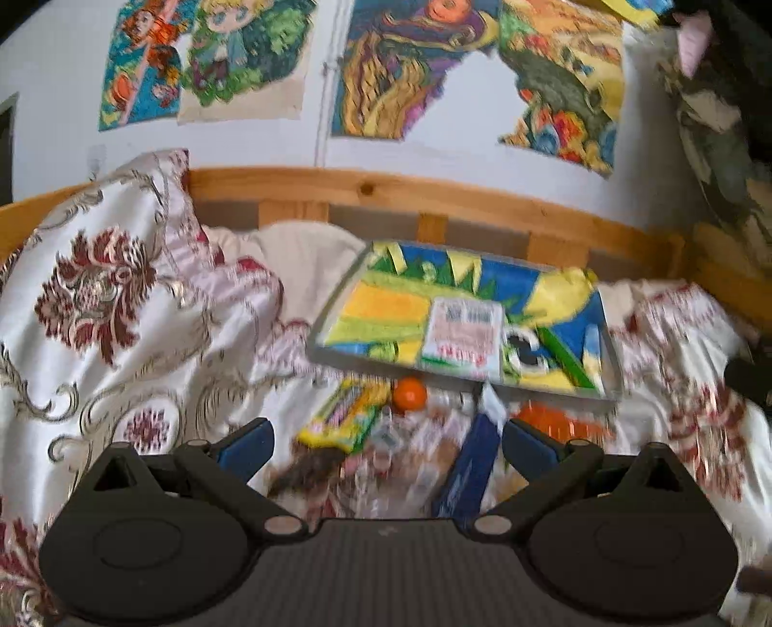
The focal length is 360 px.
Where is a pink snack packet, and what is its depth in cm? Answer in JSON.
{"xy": [460, 336], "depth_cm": 43.2}
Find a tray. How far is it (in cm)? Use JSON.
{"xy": [337, 309], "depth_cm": 46.5}
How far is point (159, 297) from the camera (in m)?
0.37
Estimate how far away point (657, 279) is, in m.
0.56
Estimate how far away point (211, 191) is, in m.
0.53
